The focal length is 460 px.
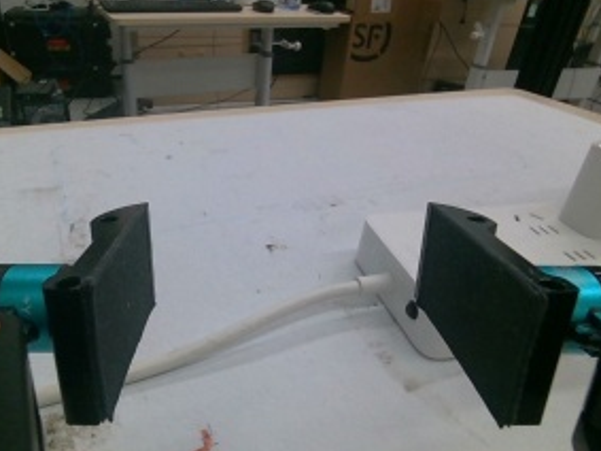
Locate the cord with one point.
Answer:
(243, 332)

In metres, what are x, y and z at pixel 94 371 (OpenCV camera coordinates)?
(-0.034, 0.024, 0.072)

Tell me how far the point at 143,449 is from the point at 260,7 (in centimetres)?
159.3

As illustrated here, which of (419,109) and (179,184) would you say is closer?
(179,184)

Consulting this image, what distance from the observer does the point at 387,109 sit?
565 mm

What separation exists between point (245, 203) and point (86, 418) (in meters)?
0.265

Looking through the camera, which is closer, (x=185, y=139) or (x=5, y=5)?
(x=185, y=139)

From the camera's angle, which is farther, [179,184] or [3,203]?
[179,184]

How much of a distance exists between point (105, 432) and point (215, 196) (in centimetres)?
19.8

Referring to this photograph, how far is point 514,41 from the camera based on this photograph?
267.1 cm

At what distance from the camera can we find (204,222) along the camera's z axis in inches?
12.04

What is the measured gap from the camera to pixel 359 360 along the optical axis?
218mm

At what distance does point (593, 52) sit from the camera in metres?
2.595

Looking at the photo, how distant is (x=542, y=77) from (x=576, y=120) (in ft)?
3.161

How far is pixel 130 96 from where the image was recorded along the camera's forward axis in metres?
1.743

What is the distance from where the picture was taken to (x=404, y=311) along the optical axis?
233mm

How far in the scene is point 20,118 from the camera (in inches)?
56.65

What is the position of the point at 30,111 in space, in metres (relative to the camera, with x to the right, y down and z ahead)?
(-0.924, -0.391, 1.483)

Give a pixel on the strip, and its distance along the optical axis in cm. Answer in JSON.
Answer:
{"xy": [389, 254], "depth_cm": 24.5}
